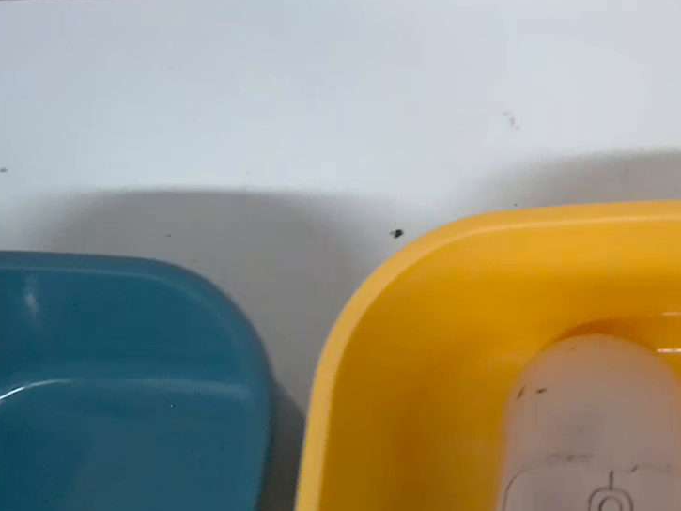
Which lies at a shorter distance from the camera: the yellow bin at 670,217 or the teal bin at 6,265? the yellow bin
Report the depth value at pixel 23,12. 0.38m
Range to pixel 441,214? 0.25m
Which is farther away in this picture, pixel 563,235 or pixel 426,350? pixel 426,350
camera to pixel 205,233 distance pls 0.29m
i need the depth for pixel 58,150 0.33m
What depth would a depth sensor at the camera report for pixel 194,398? 0.24m
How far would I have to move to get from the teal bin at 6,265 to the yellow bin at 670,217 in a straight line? 0.19m
